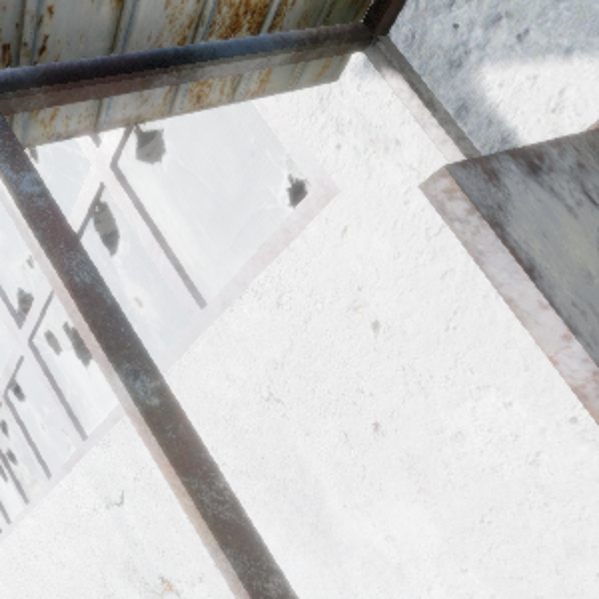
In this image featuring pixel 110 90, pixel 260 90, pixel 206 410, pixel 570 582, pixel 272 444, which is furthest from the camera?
pixel 206 410

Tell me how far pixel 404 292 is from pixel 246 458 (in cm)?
165

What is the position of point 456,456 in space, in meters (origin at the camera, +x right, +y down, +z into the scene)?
(0.62, 0.64, 2.72)

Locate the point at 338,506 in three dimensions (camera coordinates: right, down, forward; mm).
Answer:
(180, 1063, 3325)

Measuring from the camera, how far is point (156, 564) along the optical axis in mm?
5152

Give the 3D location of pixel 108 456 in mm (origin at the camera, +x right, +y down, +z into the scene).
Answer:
(-1592, 1301, 5084)

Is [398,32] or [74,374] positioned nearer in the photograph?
[398,32]

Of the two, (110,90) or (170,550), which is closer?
(110,90)

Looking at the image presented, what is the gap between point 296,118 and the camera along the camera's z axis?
2.67 meters

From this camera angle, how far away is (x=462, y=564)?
9.51 feet

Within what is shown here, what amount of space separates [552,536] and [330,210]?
4.94ft

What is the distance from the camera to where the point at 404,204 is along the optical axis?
8.14 feet

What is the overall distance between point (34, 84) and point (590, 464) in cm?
213

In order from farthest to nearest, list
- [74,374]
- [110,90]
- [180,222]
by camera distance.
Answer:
[74,374], [180,222], [110,90]

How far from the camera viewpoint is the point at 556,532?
2.54 m

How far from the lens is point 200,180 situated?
1328 cm

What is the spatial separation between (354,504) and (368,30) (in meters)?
2.17

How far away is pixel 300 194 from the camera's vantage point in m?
18.7

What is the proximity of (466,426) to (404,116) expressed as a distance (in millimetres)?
1211

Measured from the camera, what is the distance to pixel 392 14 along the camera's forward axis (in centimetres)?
215

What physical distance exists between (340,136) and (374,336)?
2.75 ft

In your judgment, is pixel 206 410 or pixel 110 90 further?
pixel 206 410

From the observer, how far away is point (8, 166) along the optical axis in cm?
120
